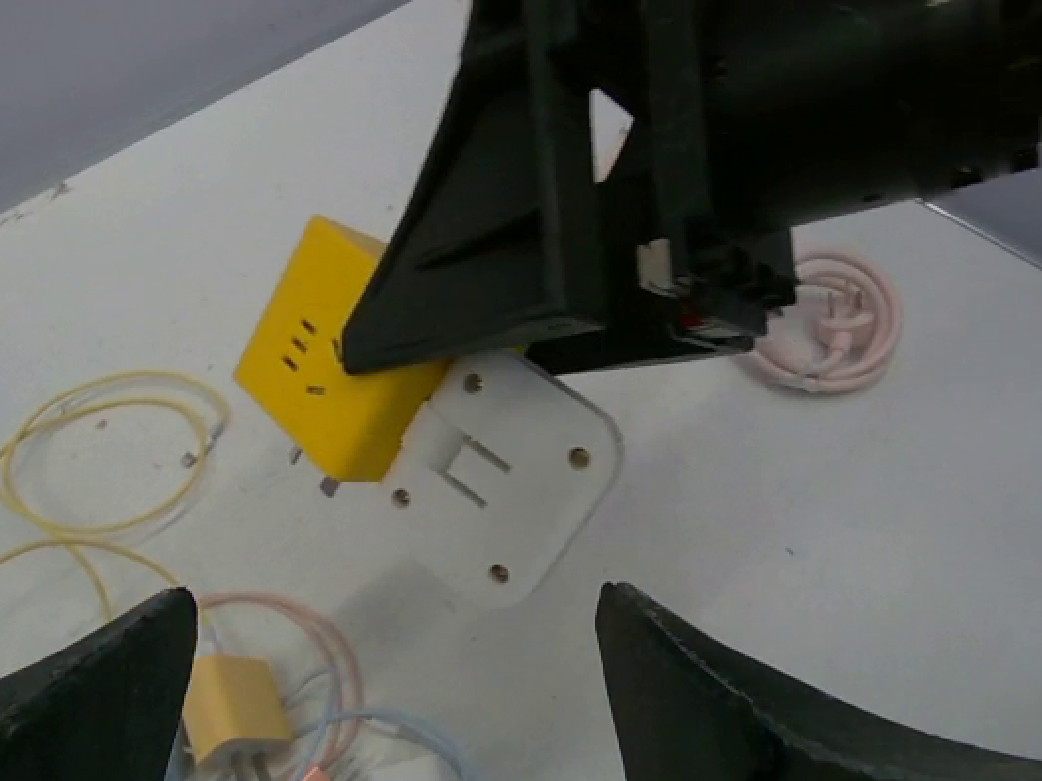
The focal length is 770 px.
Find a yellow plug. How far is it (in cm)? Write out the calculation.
Location: (234, 712)
Endpoints: (237, 657), (237, 778)
Apparent span = 778 − 657 = 121 px
True span ≈ 5.3 cm
Depth = focal length × true span / apparent span = 770 × 5.3 / 121 = 33.7 cm
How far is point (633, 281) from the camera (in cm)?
22.9
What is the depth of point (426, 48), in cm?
64.6
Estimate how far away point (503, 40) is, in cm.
16.2
